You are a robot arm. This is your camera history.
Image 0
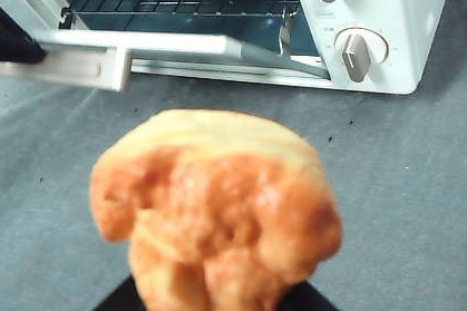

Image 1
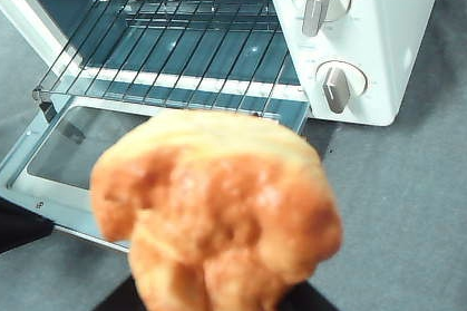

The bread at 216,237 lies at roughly three inches from the camera.
